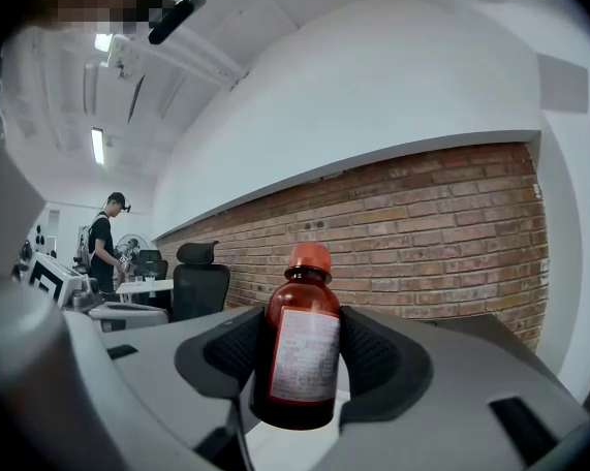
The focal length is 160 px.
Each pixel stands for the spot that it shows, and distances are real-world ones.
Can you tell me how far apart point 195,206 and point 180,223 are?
535 millimetres

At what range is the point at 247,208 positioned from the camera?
1118 mm

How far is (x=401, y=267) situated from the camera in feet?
1.82

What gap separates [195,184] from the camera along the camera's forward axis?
144.6 cm

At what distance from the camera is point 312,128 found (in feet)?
2.15

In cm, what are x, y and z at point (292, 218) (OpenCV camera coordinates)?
(-1.2, -9.7, 87.5)

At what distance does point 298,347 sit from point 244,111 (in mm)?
1498

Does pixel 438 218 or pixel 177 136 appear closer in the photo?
pixel 438 218

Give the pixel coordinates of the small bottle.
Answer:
(304, 352)

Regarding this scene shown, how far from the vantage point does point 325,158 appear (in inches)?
24.16

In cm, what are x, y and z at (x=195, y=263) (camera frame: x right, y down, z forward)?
(-67.3, 19.5, 96.0)

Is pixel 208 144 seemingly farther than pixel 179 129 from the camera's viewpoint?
No

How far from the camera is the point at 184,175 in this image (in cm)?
175.1

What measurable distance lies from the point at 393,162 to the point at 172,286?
7.148 ft

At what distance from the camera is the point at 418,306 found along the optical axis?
499 millimetres

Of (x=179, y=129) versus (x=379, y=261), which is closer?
(x=379, y=261)

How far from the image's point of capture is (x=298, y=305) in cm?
8.1

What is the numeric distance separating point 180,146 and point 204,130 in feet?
3.82
